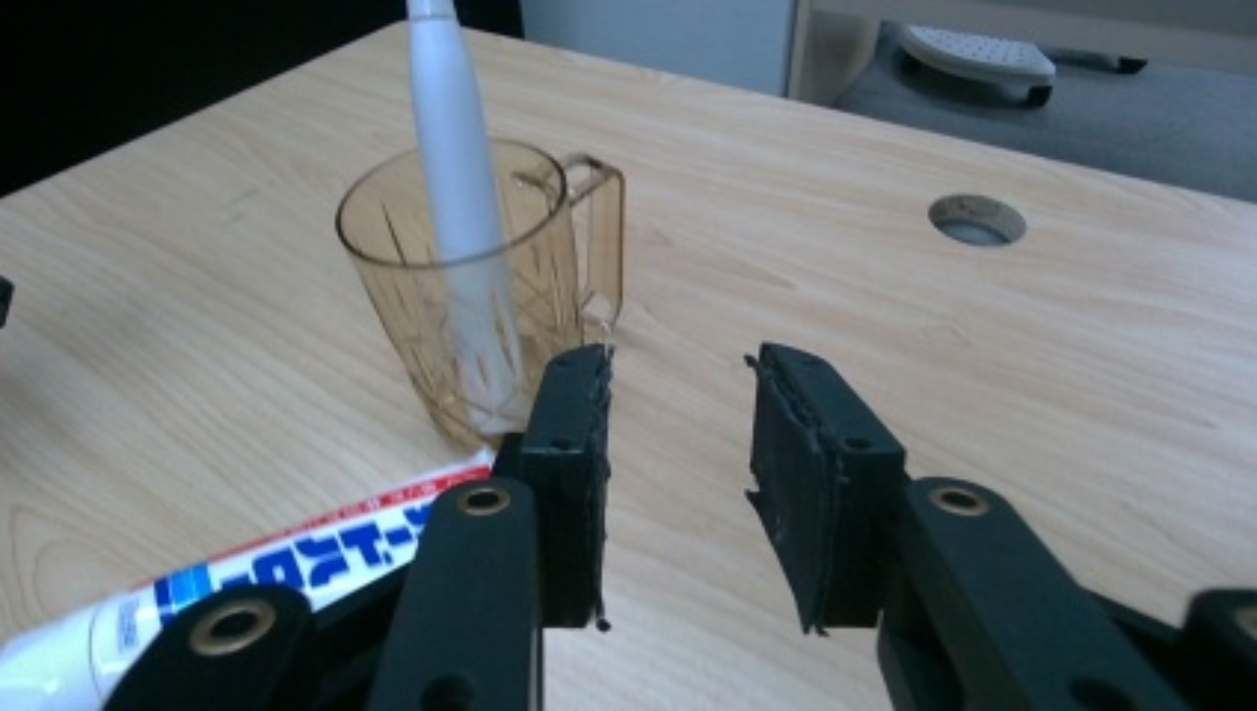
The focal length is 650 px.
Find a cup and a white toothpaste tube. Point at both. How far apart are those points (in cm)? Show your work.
Cup: at (555, 262), depth: about 22.0 cm
White toothpaste tube: at (324, 555), depth: about 20.5 cm
Gap across the image: about 12.0 cm
Depth gap = 22.0 - 20.5 = 1.5 cm
Total distance = sqrt(gap across the image^2 + depth gap^2) = sqrt(12.0^2 + 1.5^2) = 12.1 cm
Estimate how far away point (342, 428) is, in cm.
27.8
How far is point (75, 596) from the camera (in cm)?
23.0
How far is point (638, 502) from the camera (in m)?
0.244
